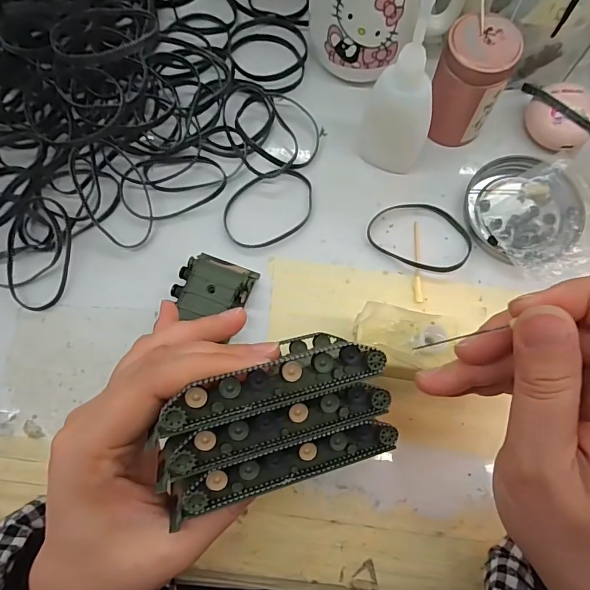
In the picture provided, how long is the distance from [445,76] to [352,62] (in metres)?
0.07

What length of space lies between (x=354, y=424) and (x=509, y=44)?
24.6 centimetres

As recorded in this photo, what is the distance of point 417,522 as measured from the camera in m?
0.23

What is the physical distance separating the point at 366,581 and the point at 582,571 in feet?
0.40

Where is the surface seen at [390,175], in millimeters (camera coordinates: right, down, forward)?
(69, -82, 312)

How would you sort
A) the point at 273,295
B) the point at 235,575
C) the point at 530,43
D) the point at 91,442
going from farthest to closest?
the point at 530,43 > the point at 273,295 > the point at 235,575 > the point at 91,442

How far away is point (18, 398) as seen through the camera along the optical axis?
0.869 feet

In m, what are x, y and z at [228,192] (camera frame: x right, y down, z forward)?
(-0.045, -0.068, 0.307)

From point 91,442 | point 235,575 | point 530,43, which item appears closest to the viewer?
point 91,442

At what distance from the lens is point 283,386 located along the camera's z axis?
6.51 inches

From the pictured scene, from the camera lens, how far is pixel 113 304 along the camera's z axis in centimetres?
29.0

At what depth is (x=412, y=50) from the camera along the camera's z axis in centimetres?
24.4

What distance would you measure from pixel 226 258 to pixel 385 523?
196 millimetres

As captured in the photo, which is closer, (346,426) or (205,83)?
(346,426)

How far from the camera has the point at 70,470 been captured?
15.4cm

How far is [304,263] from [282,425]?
0.14 meters

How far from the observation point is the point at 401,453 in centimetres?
24.2

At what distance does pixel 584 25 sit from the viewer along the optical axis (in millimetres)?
300

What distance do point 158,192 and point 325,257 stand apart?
123 mm

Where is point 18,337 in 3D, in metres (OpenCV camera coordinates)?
(-0.176, 0.029, 0.278)

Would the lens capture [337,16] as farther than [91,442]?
Yes

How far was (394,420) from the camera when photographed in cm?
24.8
